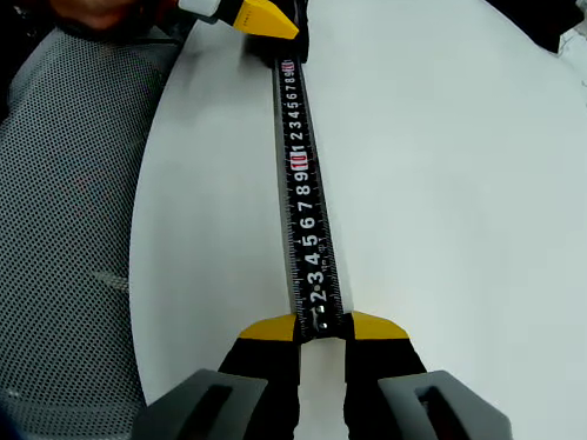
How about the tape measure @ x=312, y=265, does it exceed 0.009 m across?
Yes.

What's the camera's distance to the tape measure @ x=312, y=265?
117 mm.

